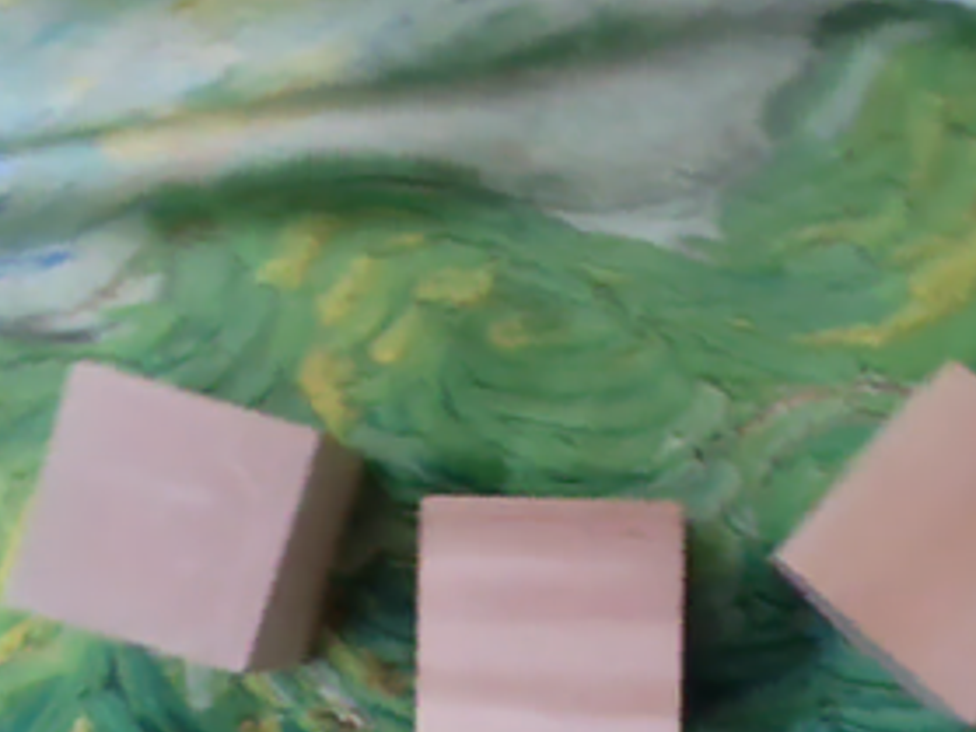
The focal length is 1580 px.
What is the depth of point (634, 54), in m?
0.408
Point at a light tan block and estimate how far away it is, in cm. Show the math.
Position in the image: (547, 569)
Endpoints: (421, 625), (680, 631)
Size in the image = √((680 - 421)² + (631 - 625)²) = 259 px
Physical size ≈ 5.9 cm
Distance = focal length × physical size / size in the image = 1580 × 5.9 / 259 = 36.0 cm
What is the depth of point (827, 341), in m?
0.415
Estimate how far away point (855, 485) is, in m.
0.356
